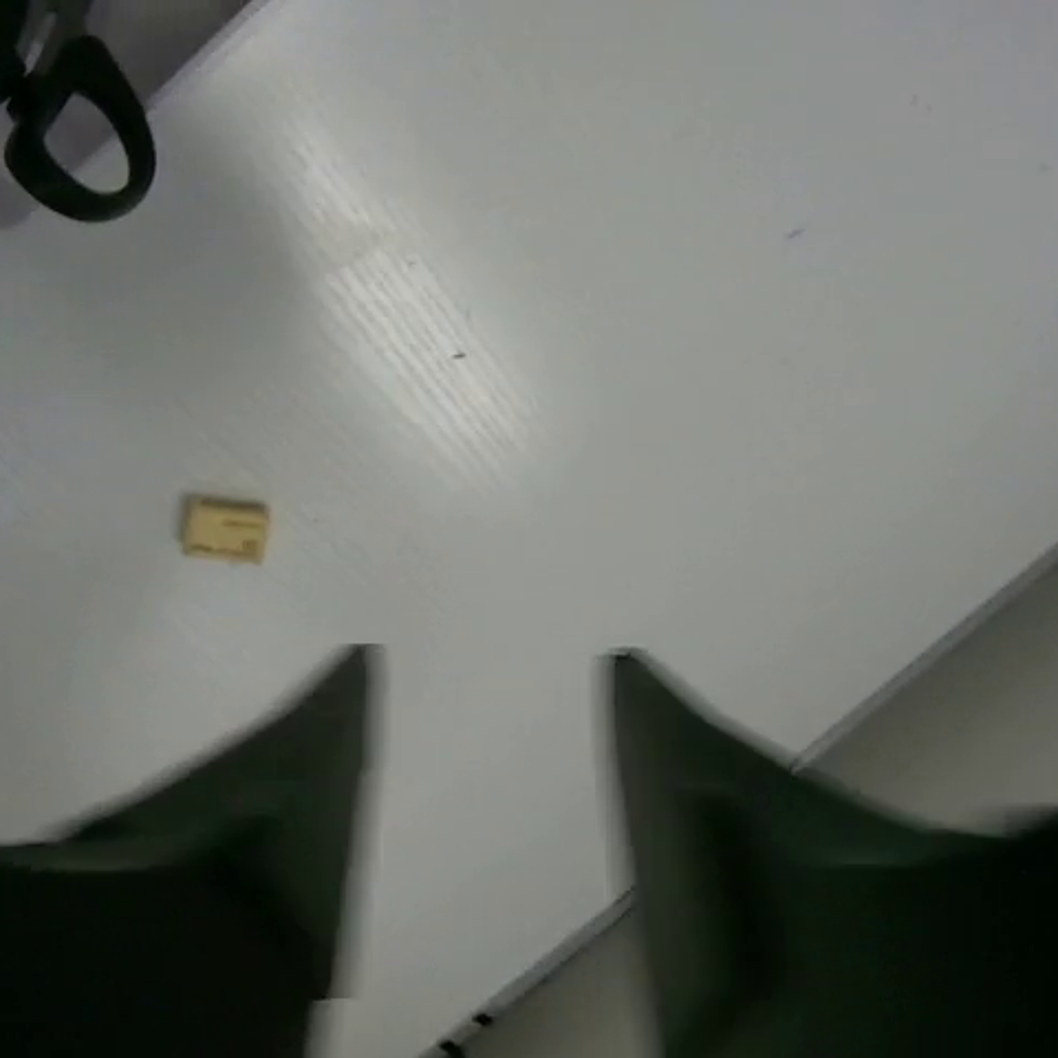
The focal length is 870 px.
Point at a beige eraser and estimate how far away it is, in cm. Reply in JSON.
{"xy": [221, 527], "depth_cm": 35.0}
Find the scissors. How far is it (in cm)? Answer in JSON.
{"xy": [76, 67], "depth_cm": 20.0}
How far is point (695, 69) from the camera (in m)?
0.340
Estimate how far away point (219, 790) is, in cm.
8.7
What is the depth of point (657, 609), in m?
0.445
